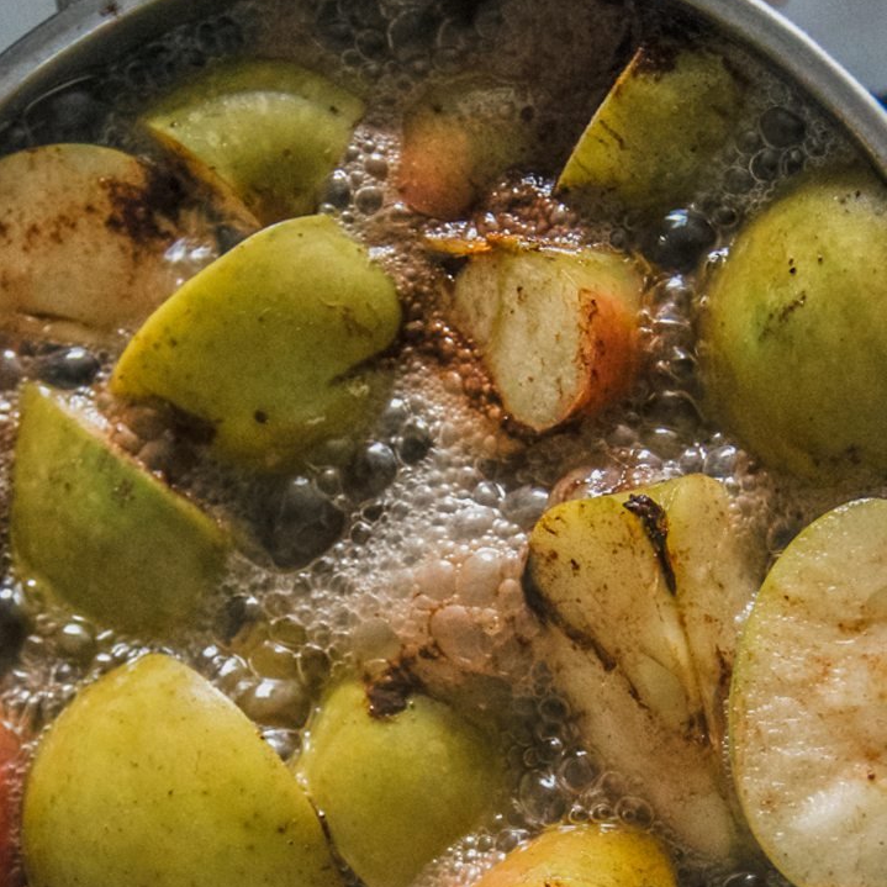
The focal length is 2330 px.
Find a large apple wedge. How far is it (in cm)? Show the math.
Pixel: (649, 640)
Opposite edges: (622, 495), (691, 848)
Span in the image = sqrt((691 - 622)^2 + (848 - 495)^2) = 360 px
Real span ≈ 6.7 cm
Distance from the camera = focal length * real span / span in the image = 2330 * 6.7 / 360 = 43.4 cm
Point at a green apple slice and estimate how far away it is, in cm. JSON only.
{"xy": [174, 843], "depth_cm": 43.7}
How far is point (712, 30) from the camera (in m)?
0.455
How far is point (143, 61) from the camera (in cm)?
48.6
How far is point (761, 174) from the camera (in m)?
0.461
